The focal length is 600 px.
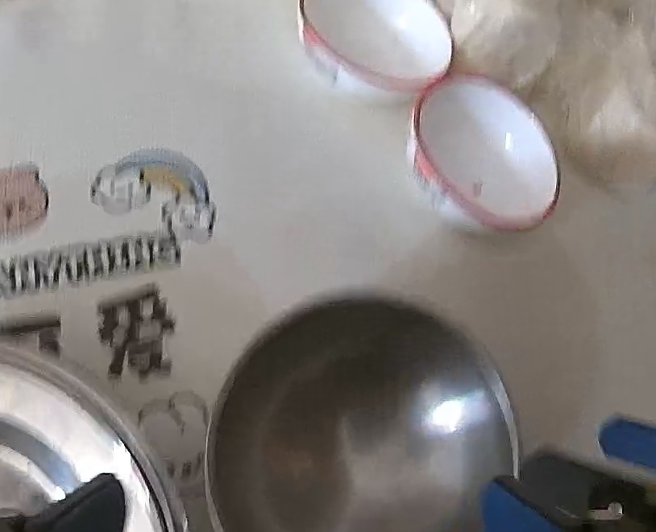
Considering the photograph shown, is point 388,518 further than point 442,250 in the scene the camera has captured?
No

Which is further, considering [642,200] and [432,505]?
[642,200]

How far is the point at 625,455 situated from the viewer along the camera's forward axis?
0.226 m

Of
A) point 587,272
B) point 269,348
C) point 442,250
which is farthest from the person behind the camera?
point 587,272

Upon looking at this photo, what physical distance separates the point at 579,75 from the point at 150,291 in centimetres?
28.1

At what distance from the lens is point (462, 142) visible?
0.338 meters

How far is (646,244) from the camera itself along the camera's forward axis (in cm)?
38.2

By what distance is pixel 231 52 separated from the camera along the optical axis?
1.048ft

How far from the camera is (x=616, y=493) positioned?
16.8cm

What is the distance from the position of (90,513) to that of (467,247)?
25.7cm

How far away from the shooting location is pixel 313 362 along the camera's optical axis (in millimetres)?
223

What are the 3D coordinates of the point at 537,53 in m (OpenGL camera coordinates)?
(0.125, 0.131, -0.334)

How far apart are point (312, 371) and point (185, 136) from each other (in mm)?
141

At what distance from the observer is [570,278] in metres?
0.345

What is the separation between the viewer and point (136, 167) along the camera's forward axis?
10.92 inches

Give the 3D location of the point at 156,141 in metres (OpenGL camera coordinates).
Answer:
(-0.084, 0.063, -0.286)

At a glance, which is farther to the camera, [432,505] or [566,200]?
[566,200]

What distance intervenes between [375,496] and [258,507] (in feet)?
0.162

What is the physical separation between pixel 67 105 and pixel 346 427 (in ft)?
0.675

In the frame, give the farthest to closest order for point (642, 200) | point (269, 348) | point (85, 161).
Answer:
point (642, 200) → point (85, 161) → point (269, 348)

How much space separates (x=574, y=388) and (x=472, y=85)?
0.589 feet

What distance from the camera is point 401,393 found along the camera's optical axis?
0.234 metres

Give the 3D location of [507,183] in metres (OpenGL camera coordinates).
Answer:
(0.104, 0.049, -0.338)
